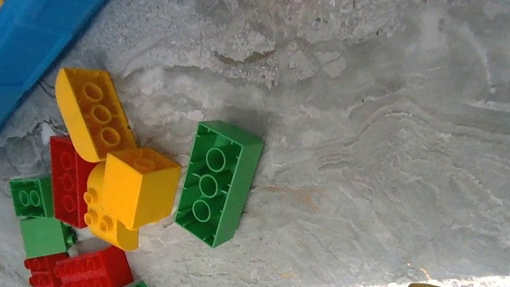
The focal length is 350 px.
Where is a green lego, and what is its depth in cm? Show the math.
Pixel: (226, 155)
Edges: (198, 238), (234, 126)
Span in pixels = sqrt((234 - 198)**2 + (238 - 126)**2) = 118 px
Real span ~ 6.7 cm
Distance from the camera = focal length * real span / span in pixels = 350 * 6.7 / 118 = 19.9 cm
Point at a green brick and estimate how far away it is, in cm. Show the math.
Pixel: (47, 236)
Edges: (45, 217), (52, 254)
Span in pixels = sqrt((52 - 45)**2 + (254 - 217)**2) = 38 px
Real span ~ 3.0 cm
Distance from the camera = focal length * real span / span in pixels = 350 * 3.0 / 38 = 27.6 cm
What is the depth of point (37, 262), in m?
0.295
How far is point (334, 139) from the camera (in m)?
0.177
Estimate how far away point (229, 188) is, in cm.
18.3
